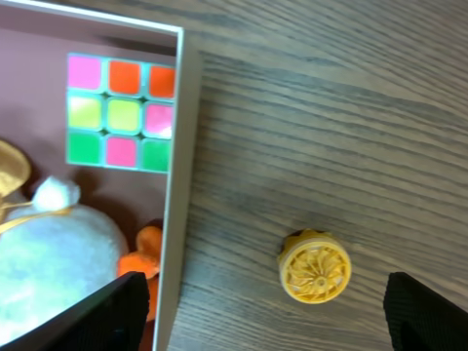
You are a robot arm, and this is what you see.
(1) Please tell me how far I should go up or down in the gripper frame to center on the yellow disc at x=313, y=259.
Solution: 7.7cm down
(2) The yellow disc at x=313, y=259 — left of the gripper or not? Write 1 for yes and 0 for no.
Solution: 0
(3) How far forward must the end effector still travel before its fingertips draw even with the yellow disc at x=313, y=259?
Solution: 10.7cm
